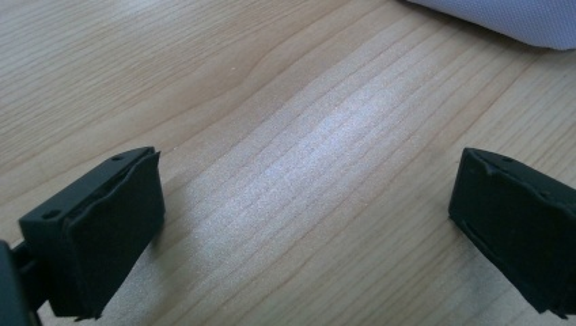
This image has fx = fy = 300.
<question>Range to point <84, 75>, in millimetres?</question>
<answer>117</answer>
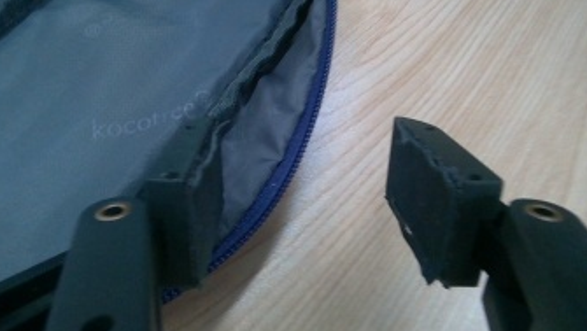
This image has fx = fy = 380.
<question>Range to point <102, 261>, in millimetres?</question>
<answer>62</answer>
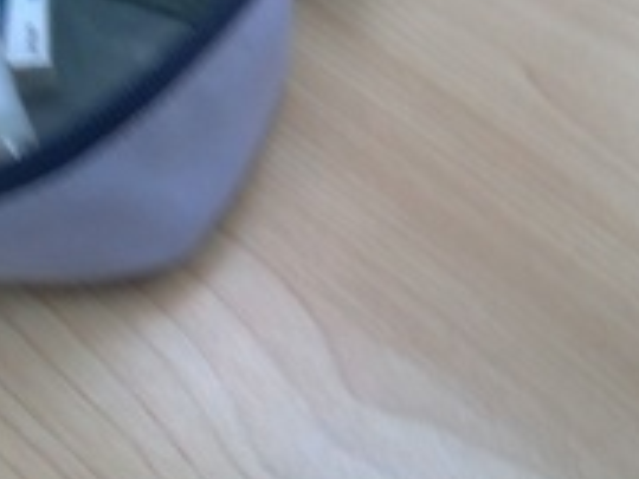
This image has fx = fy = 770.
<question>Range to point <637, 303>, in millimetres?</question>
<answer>188</answer>
